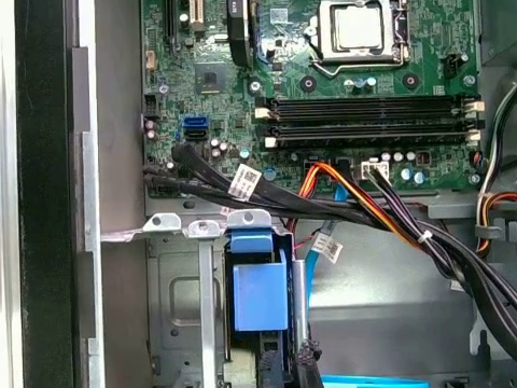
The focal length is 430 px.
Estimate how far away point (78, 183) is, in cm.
15.5
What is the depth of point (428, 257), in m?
0.327
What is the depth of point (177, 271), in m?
0.321
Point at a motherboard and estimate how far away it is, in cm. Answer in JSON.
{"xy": [296, 53], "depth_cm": 31.1}
